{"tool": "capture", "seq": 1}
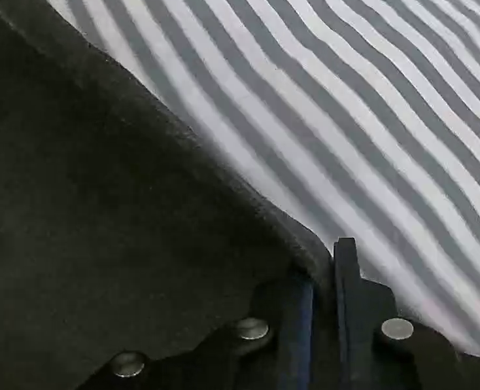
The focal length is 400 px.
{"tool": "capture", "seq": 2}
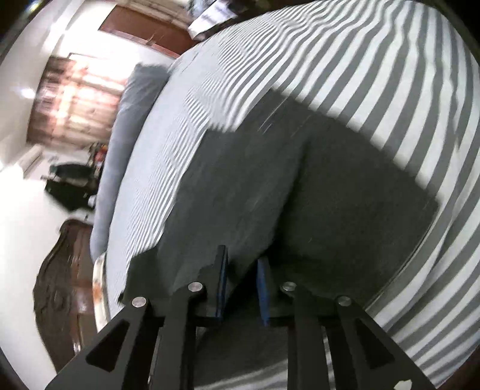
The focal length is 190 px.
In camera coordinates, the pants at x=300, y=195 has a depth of 9.9 cm.
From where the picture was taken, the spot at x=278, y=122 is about 11.6 cm away.
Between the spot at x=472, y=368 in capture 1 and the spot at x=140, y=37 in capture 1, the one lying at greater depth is the spot at x=140, y=37 in capture 1.
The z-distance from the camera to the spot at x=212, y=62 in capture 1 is 18.2 cm.
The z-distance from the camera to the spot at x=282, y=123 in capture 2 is 11.3 cm.
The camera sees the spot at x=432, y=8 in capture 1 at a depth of 18.7 cm.
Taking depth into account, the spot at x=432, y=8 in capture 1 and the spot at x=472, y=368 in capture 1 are 19.5 cm apart.
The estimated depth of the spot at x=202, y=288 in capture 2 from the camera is 7.4 cm.
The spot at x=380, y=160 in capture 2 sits 6.5 cm from the camera.
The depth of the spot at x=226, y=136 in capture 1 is 17.6 cm.
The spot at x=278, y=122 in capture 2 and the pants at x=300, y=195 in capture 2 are 5.4 cm apart.
